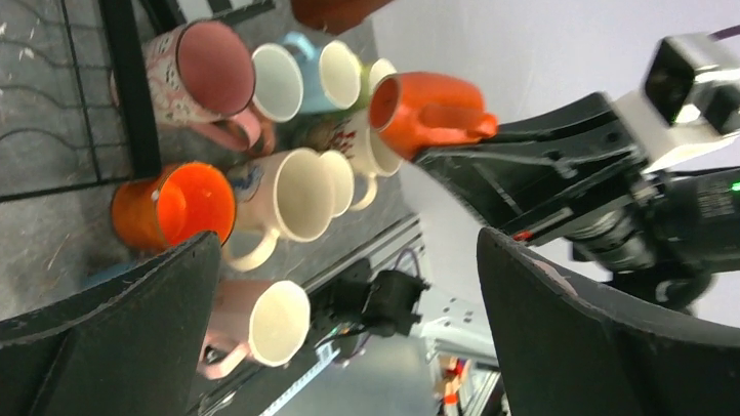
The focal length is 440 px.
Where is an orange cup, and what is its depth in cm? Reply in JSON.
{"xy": [180, 205], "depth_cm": 45.4}
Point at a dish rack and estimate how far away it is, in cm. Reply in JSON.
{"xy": [24, 27], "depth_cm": 35.6}
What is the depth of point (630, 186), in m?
0.256
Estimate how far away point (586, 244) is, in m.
0.307
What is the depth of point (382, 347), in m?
0.795
